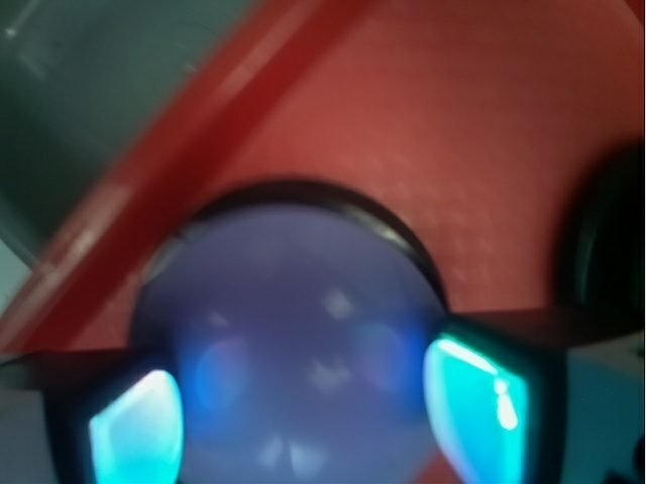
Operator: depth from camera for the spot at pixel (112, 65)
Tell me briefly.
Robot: 97 mm or so.
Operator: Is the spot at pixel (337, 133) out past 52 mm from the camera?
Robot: Yes
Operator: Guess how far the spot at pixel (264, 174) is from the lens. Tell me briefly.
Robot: The depth is 87 mm.
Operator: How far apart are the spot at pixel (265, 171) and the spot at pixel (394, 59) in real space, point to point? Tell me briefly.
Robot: approx 44 mm
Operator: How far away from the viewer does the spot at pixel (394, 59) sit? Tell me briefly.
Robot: 84 mm from the camera.
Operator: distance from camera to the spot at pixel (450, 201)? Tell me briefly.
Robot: The depth is 88 mm.
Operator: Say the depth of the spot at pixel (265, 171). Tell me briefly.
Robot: Estimated at 86 mm.
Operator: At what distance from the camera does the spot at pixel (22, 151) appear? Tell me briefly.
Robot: Around 98 mm.
